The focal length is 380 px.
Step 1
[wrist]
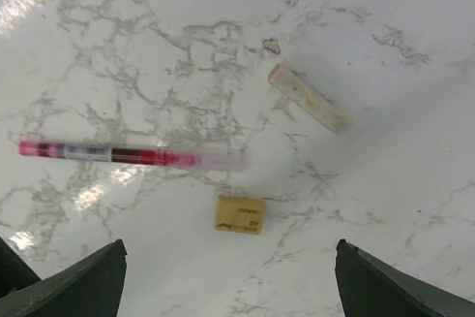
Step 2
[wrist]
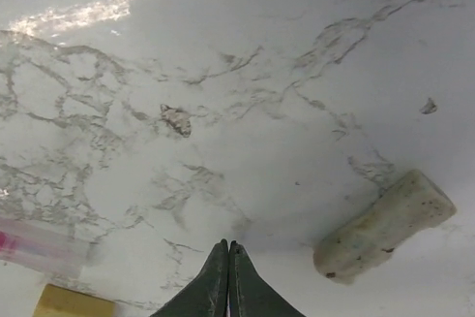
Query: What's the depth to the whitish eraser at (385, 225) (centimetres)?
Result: about 14.0 centimetres
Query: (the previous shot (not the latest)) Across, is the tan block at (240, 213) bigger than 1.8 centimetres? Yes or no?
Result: yes
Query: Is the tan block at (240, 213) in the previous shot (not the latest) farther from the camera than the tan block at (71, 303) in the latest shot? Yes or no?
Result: yes
